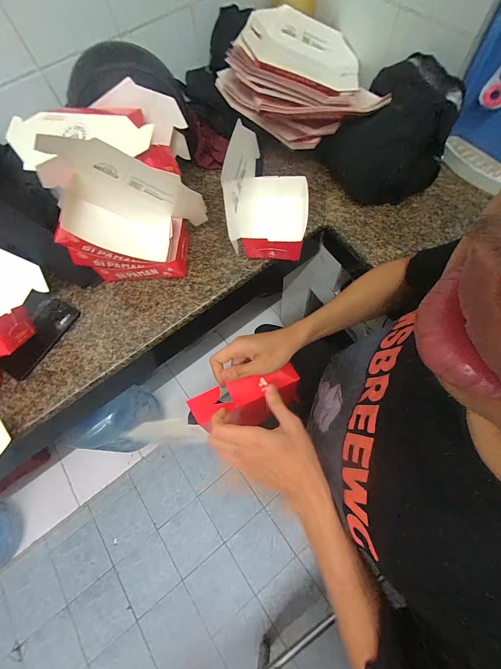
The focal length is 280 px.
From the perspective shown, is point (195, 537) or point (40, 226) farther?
point (195, 537)

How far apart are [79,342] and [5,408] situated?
0.555 feet

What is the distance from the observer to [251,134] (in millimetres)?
569

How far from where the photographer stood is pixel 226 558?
109.4cm

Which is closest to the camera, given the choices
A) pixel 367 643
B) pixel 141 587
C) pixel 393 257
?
pixel 367 643

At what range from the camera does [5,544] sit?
41.96 inches

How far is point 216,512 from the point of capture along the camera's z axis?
1.140m

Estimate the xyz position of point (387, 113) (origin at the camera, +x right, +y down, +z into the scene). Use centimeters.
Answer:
(28.5, -45.9, 58.1)

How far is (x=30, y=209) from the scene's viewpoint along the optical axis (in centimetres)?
60.2

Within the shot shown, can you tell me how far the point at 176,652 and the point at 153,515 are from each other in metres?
0.447

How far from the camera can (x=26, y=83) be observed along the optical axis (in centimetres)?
61.3

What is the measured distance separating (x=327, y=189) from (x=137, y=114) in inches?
16.88

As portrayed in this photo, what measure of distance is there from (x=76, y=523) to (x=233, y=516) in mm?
663

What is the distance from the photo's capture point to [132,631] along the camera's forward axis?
102.2 cm

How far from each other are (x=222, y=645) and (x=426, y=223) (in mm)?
1494

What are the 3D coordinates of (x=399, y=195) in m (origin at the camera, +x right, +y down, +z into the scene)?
(0.333, -0.310, 0.623)

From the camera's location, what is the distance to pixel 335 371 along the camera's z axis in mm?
460

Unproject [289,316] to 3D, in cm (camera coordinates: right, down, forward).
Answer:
(16.3, -7.6, 115.3)

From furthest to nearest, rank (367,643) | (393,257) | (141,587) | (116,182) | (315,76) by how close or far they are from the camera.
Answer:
(141,587) > (315,76) > (393,257) > (116,182) > (367,643)

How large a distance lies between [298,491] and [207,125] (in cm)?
88.7

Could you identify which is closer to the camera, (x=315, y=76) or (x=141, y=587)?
(x=315, y=76)

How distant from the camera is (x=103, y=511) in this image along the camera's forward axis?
46.26 inches

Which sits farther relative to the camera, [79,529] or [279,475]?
[79,529]
